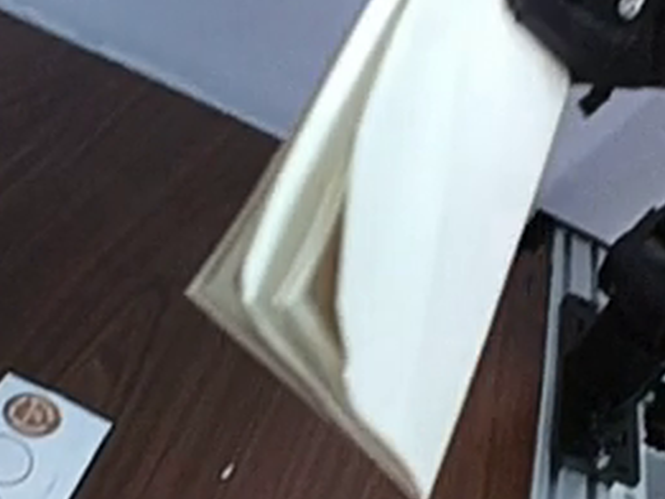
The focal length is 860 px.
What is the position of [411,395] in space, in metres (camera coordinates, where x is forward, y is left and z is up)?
(0.161, -0.015, -0.028)

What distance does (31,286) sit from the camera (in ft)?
1.709

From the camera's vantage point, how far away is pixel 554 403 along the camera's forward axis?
0.613m

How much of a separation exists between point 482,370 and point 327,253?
0.503 m

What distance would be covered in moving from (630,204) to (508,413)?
30.8cm

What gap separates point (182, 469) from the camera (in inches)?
18.11

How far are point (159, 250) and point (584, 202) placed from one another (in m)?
0.425

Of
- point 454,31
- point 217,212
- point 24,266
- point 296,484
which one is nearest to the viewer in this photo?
point 454,31

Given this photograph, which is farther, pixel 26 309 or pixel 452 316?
pixel 26 309

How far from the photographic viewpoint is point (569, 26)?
20.5 centimetres

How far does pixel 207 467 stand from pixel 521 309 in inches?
12.83

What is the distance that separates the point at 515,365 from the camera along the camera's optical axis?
0.636 meters

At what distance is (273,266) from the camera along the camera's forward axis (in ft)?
0.413

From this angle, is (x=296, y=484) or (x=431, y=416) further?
(x=296, y=484)

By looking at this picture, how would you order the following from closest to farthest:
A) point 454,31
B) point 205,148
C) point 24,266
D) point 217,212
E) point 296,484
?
1. point 454,31
2. point 296,484
3. point 24,266
4. point 217,212
5. point 205,148

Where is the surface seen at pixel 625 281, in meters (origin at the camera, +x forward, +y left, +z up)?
(0.565, -0.200, -0.024)

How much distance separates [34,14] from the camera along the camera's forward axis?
837 mm

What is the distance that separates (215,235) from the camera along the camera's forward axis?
0.626 meters

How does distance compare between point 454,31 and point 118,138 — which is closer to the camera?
point 454,31

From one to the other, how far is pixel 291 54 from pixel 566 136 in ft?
0.886

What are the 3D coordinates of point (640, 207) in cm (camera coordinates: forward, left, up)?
(79.5, -29.8, 3.7)

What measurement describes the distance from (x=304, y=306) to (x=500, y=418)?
19.02 inches

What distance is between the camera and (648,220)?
566mm
